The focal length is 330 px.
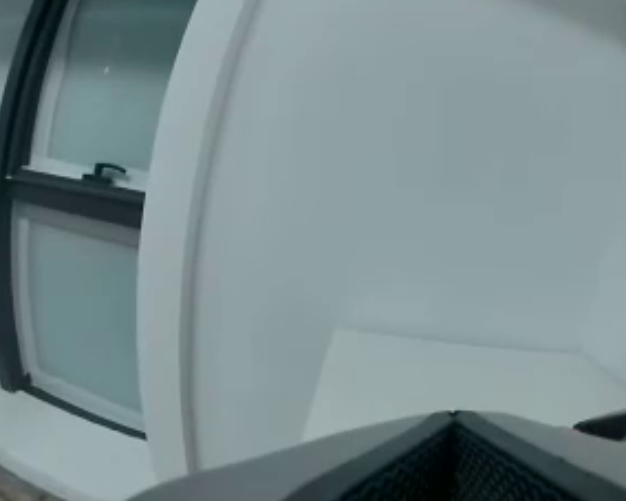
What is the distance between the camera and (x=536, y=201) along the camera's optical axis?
1.965ft

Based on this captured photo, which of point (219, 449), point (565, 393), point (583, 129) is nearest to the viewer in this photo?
point (565, 393)

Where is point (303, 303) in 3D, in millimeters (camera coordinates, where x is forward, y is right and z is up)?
(729, -23, -111)

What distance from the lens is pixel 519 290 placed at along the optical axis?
63.0 cm

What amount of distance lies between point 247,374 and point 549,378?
0.650 m

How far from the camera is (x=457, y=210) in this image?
2.096 ft

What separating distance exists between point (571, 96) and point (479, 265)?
45.9 cm

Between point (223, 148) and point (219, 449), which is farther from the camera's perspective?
point (219, 449)

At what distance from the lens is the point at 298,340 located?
2.435 ft

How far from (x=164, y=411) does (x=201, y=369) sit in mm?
140

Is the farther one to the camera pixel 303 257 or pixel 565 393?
pixel 303 257

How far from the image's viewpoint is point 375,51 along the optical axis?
63.7 cm

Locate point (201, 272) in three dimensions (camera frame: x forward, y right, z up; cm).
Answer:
(76.8, -24.2, -4.6)

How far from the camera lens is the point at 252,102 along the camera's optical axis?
2.307ft

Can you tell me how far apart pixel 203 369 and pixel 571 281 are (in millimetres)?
890

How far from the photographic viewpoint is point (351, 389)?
46.9cm

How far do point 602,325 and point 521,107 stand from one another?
1.799ft

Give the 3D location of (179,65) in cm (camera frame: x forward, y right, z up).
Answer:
(68.0, -29.7, 36.9)

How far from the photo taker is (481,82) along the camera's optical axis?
59.5 centimetres

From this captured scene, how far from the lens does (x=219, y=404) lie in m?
0.807

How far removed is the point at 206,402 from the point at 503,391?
68.1 cm

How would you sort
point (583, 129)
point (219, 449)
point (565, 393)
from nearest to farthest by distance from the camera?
point (565, 393) → point (583, 129) → point (219, 449)
